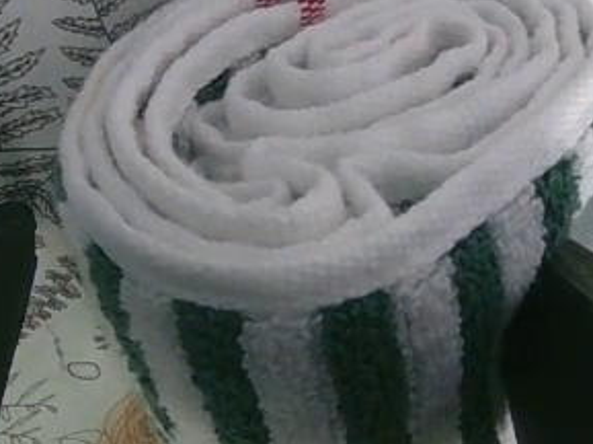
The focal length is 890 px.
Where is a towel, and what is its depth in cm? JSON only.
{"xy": [339, 138], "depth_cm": 11.5}
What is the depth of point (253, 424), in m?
0.119
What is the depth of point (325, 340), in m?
0.108
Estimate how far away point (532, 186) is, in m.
0.113
